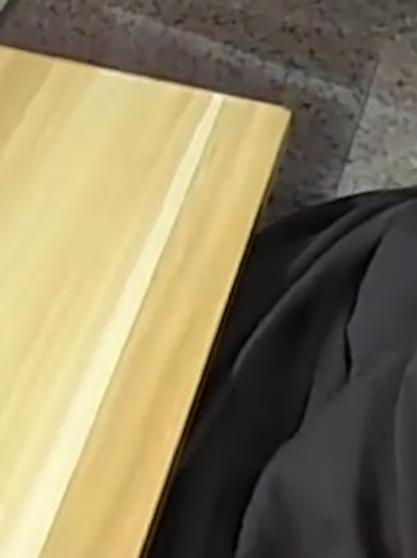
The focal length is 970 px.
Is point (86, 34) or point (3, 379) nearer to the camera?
point (3, 379)

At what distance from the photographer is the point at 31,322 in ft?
1.188

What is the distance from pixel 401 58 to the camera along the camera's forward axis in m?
1.412

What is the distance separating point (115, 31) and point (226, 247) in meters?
1.170

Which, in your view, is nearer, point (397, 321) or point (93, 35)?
point (397, 321)

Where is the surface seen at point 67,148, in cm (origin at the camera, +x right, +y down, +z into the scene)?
(-6.0, -5.5, 40.4)

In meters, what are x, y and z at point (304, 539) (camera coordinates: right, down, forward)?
(0.033, 0.090, 0.358)

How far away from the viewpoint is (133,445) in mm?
338

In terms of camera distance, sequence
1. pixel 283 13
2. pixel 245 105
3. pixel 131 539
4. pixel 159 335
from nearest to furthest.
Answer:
pixel 131 539
pixel 159 335
pixel 245 105
pixel 283 13

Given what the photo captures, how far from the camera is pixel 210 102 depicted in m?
0.420

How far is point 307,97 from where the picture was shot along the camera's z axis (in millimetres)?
1363

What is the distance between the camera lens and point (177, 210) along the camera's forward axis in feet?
1.252

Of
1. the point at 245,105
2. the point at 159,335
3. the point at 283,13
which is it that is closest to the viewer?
the point at 159,335

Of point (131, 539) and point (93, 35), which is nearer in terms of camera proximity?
point (131, 539)

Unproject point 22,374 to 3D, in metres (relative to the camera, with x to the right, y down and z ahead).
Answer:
(-0.067, 0.034, 0.349)

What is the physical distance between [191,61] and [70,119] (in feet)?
3.504

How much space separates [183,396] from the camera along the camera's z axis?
35.0 cm

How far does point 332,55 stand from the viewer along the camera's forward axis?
4.650ft

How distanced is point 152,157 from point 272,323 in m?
0.085

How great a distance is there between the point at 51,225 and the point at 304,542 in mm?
150

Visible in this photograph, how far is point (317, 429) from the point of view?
0.368m

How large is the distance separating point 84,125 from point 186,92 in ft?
0.159

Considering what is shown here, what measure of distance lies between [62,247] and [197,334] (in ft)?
0.212
